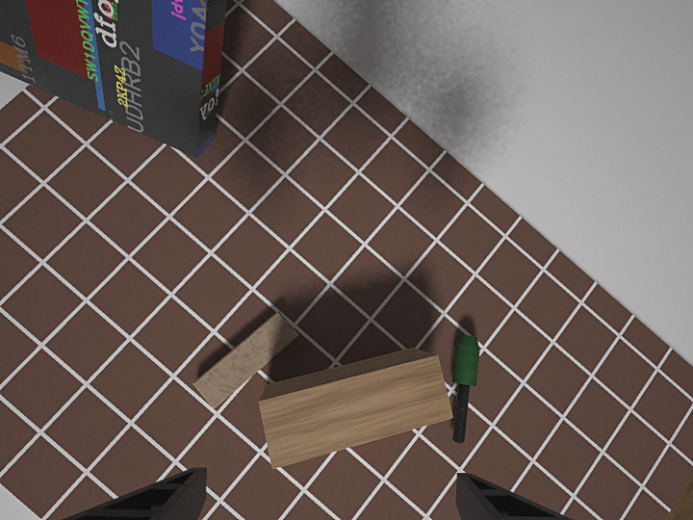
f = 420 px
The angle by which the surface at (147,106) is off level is 57 degrees.
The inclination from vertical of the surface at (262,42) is 90 degrees.
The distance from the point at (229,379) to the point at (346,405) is 6.4 cm.
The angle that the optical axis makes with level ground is 80 degrees.
